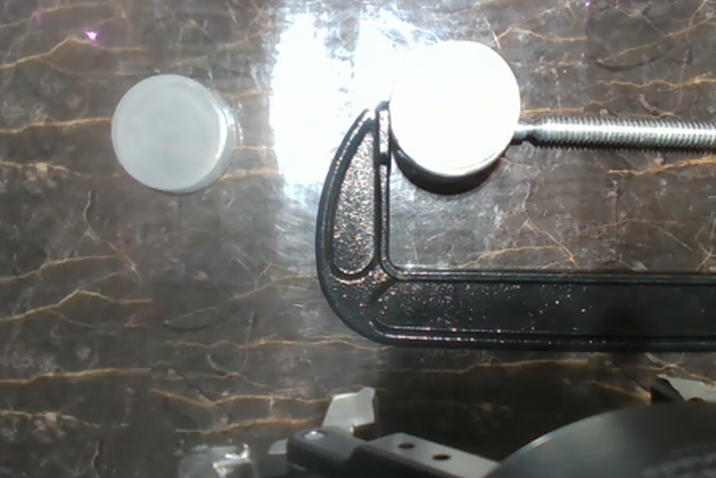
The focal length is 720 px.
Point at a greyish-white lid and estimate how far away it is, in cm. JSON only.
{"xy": [174, 125], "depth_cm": 39.8}
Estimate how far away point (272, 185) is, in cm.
42.1
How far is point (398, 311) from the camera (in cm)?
41.2
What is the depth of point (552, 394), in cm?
42.2
